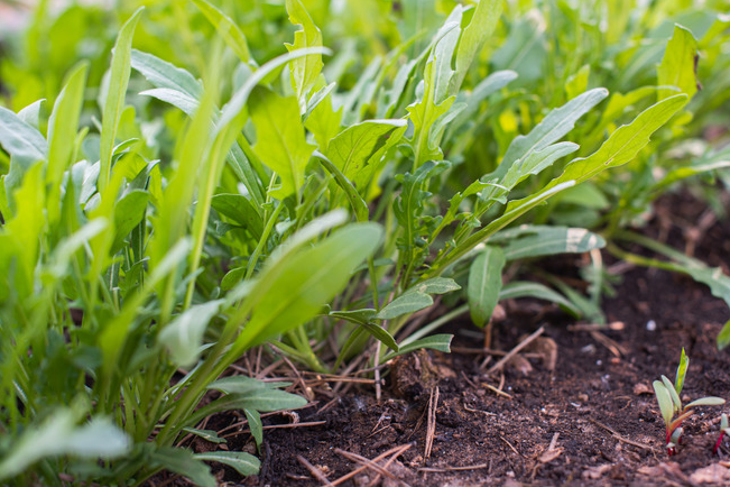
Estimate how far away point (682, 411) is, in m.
0.534
